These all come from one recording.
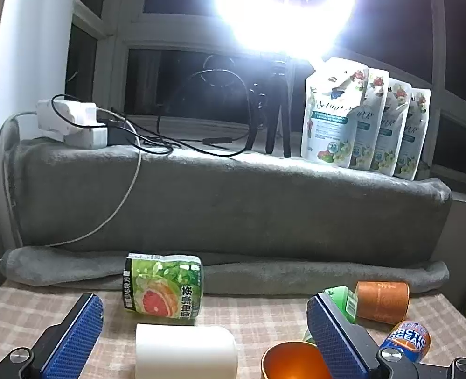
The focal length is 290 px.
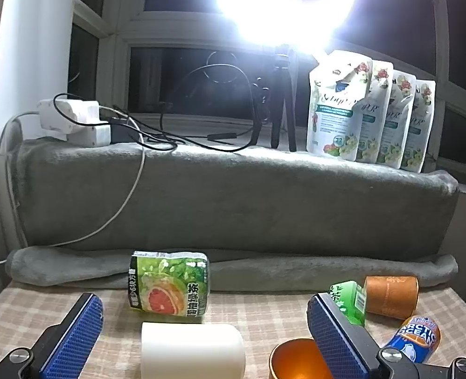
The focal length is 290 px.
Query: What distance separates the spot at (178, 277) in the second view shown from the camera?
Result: About 12.7 inches.
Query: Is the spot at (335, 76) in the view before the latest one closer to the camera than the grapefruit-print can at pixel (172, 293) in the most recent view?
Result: No.
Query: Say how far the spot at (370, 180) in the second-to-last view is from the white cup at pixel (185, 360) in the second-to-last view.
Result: About 16.1 inches.
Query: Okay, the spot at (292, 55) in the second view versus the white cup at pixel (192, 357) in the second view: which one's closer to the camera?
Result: The white cup at pixel (192, 357) in the second view.
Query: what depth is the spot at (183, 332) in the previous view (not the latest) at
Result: About 9.7 inches.
